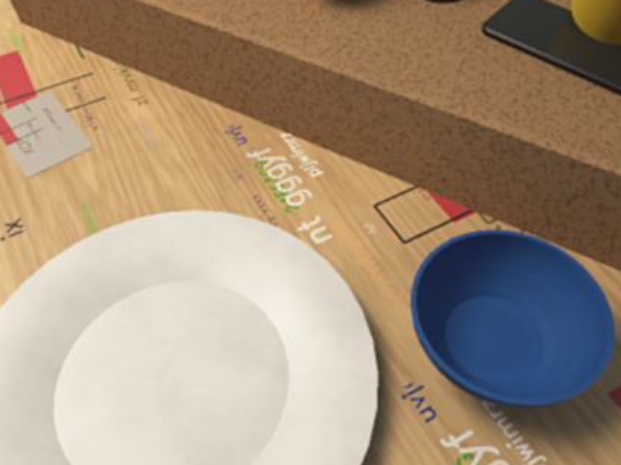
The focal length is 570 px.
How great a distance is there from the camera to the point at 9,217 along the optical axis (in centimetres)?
40.8

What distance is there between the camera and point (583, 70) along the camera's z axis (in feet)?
1.568

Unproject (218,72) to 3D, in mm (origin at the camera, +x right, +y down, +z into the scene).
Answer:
(-72, -125, 447)

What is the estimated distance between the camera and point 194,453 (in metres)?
0.301

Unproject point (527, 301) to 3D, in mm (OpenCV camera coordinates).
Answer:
(134, 43, 350)

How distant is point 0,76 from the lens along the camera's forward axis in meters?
0.505

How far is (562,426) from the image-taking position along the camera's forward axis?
0.311 m

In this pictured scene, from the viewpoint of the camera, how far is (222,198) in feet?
1.360

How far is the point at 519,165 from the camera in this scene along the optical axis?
0.354m

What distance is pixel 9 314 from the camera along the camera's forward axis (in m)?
0.343

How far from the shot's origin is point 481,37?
521 millimetres
